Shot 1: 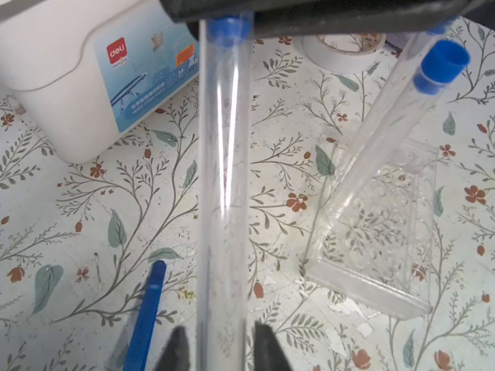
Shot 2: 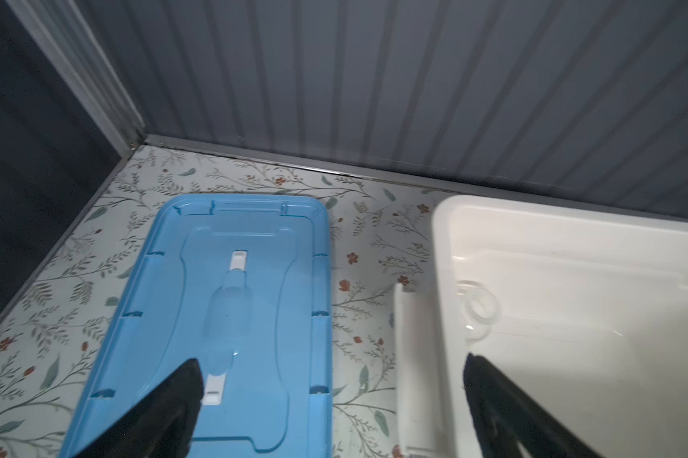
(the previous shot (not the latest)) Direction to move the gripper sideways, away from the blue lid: left.
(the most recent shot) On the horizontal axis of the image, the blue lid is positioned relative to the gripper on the left.
